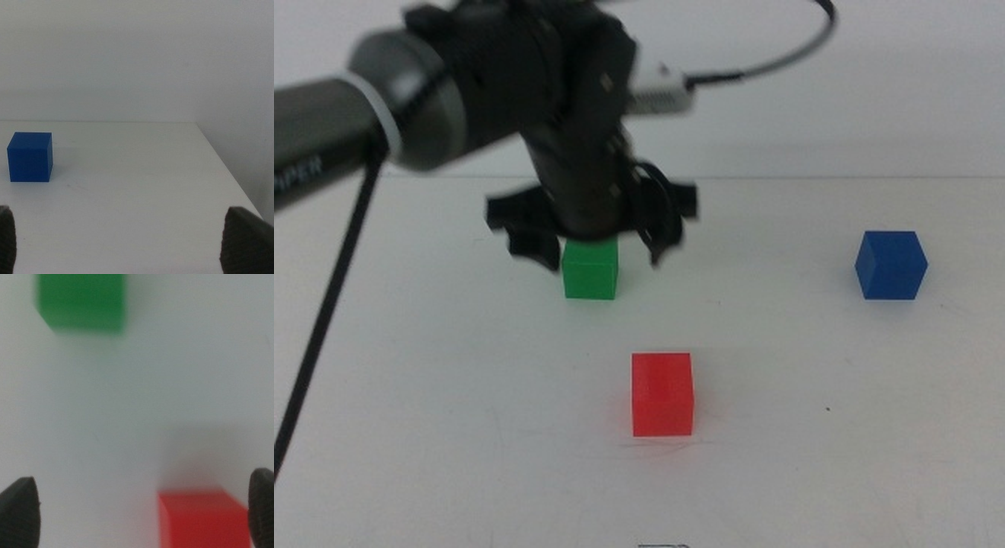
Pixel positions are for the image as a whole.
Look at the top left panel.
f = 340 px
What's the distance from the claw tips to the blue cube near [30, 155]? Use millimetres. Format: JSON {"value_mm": 343}
